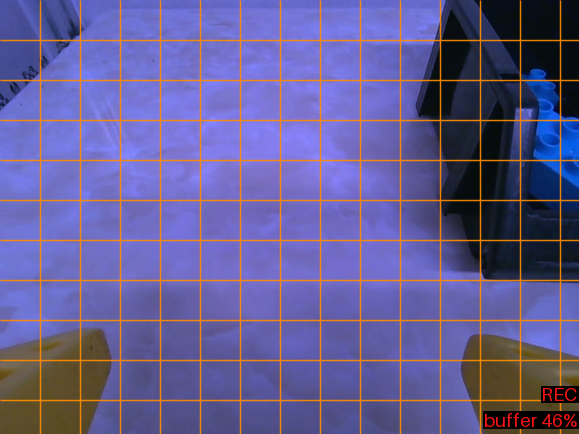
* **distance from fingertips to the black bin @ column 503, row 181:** 4.0 inches
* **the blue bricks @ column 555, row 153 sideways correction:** right by 4.8 inches
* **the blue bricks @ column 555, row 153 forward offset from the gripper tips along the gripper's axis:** 3.4 inches
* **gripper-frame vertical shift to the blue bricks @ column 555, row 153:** up by 1.1 inches
